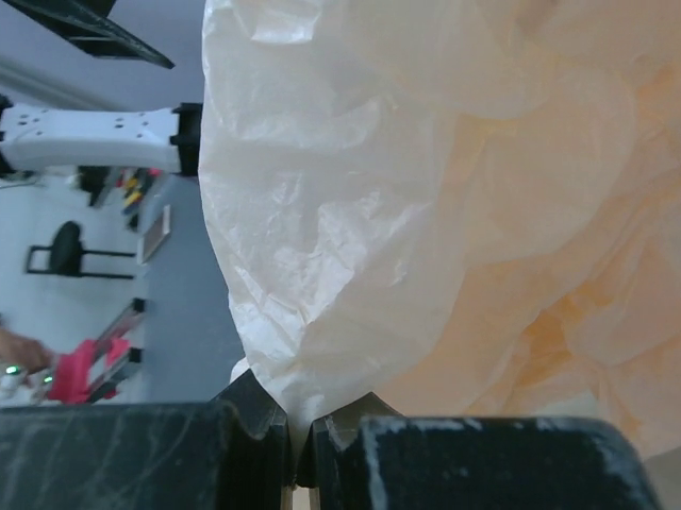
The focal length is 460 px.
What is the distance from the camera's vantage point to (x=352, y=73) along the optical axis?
0.356 ft

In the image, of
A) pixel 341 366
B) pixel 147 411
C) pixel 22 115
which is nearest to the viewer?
pixel 147 411

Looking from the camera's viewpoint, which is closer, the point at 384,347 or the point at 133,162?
the point at 384,347

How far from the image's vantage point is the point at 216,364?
0.634m

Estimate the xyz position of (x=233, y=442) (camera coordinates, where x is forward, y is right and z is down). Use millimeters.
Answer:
(36, -9, 15)

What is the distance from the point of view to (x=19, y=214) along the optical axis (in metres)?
2.555

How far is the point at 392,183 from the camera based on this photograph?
104mm

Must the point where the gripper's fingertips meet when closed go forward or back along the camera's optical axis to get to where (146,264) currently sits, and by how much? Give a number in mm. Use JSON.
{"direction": "forward", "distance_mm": 840}

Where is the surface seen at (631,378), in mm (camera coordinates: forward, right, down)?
(230, 139, 60)

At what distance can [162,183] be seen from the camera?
1.040m

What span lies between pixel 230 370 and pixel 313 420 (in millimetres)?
550

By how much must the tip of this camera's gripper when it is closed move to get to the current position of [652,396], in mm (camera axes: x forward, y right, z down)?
(81, 161, 40)

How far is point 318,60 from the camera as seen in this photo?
0.354ft

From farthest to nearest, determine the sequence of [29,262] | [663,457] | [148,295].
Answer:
[29,262]
[148,295]
[663,457]

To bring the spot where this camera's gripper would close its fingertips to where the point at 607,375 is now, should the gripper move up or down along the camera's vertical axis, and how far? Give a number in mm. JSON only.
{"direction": "down", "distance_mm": 30}

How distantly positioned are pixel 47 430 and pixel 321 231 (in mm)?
75

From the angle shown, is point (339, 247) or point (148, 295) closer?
point (339, 247)

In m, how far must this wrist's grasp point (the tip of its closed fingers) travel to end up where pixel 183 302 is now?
0.682

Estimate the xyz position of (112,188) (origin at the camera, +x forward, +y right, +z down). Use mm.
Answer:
(1627, -834, -243)

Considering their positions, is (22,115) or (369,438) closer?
(369,438)

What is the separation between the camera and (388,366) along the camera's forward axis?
98mm

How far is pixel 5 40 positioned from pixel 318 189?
0.882m

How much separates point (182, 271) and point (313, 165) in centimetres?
76.5

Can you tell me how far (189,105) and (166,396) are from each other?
46.9 cm

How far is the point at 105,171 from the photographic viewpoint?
1.686m

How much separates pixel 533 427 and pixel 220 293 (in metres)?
0.676

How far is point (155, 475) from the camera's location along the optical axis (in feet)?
0.099
